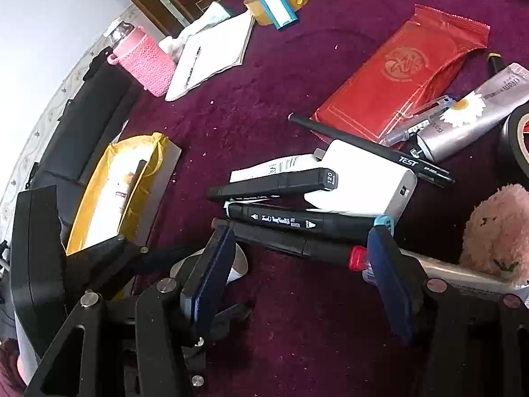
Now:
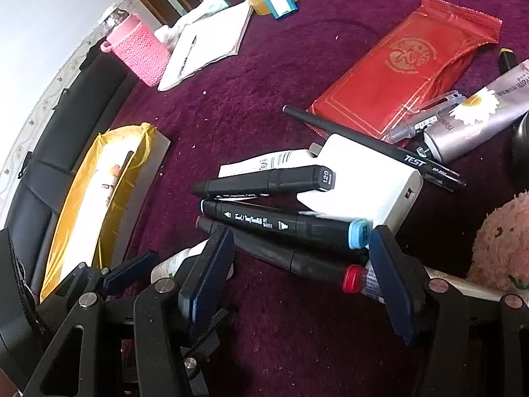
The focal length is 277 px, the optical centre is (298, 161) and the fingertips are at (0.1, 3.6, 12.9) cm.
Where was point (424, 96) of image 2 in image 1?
[417, 102]
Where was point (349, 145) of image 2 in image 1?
[350, 149]
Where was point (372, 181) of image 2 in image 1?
[371, 180]
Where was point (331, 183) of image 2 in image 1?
[335, 183]
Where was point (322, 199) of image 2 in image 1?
[327, 197]
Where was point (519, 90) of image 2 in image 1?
[505, 92]
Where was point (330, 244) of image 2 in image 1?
[336, 236]
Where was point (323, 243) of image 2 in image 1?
[329, 235]
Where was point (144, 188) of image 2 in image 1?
[158, 194]
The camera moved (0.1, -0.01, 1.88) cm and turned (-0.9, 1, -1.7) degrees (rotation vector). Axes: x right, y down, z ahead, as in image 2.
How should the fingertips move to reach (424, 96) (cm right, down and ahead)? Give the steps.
In image 1: (417, 102)
Lens distortion: large, but it mostly cancels out here
Corrected for the turn = (417, 102) rotated by (0.9, -1, 1.7) degrees = (413, 101)
Shift in x = 413 − 424 = -11 px
Pixels from centre = 413 − 298 = 115 px
Depth = (focal length × move right − pixels from centre × move ahead) ÷ shift = (277 × 0.1 − 115 × 1.88) ÷ (-11) = (27.7 − 216.2) ÷ (-11) = -188.5 ÷ (-11) = 17.1 cm
Right of the camera ≈ 8.6 cm
Down from the camera ≈ -4.4 cm
Offset = (right, down, depth) − fingertips = (8.6, -4.4, 17.1) − (0.1, 3.6, 12.9) = (8.5, -8.0, 4.2) cm
If I closed now, would that point be between the fingertips? no
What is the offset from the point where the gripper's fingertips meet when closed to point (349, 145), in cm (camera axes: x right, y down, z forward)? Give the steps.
In image 1: (350, 149)
Lens distortion: small
Corrected for the turn = (350, 149) rotated by (0.9, -1, 1.7) degrees = (345, 146)
Shift in x = 345 − 349 = -4 px, too small to triangulate
Estimated depth ≈ 15.2 cm
Right of the camera = (x − centre x) × depth ÷ focal length = (349 − 298) × 15.2 ÷ 277 = 2.8 cm
Down from the camera = (y − centre y) × depth ÷ focal length = (145 − 161) × 15.2 ÷ 277 = -0.9 cm
Offset = (right, down, depth) − fingertips = (2.8, -0.9, 15.2) − (0.1, 3.6, 12.9) = (2.7, -4.5, 2.3) cm
If I closed now, would that point be between the fingertips? no
